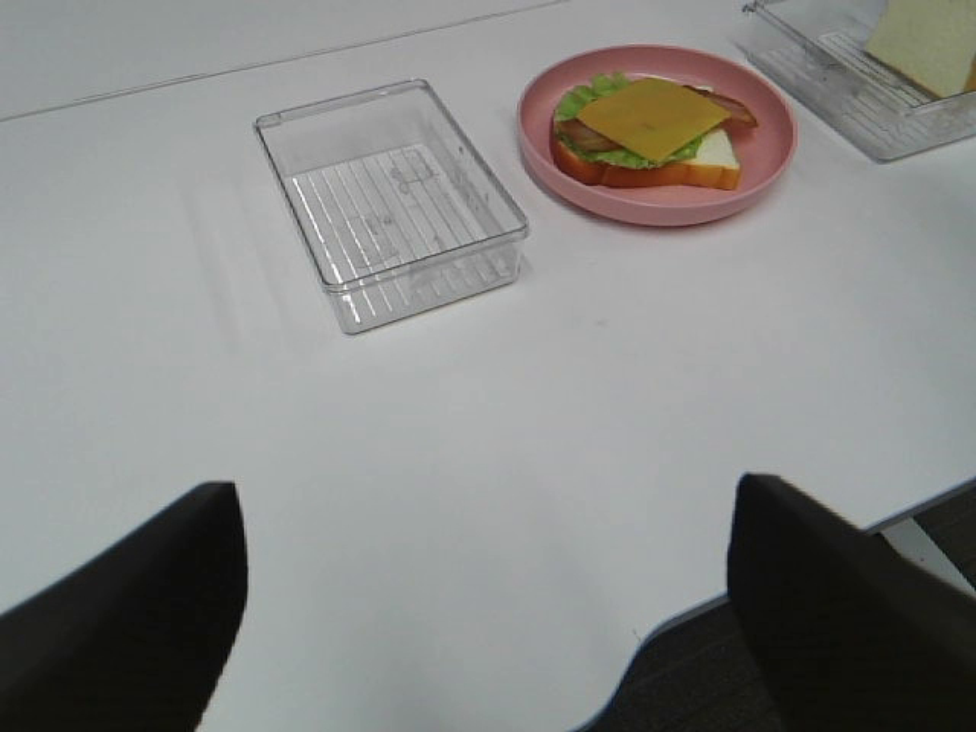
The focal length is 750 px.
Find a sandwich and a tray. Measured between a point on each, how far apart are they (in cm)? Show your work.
Sandwich: pixel (647, 130), depth: about 55.7 cm
Tray: pixel (389, 197), depth: about 56.0 cm
Offset across the image: about 19.7 cm
Depth offset = 56.0 - 55.7 = 0.3 cm
Distance = sqrt(offset across the image^2 + depth offset^2) = sqrt(19.7^2 + 0.3^2) = 19.7 cm
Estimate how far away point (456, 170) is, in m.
0.56
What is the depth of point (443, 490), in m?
0.40
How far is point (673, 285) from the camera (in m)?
0.50
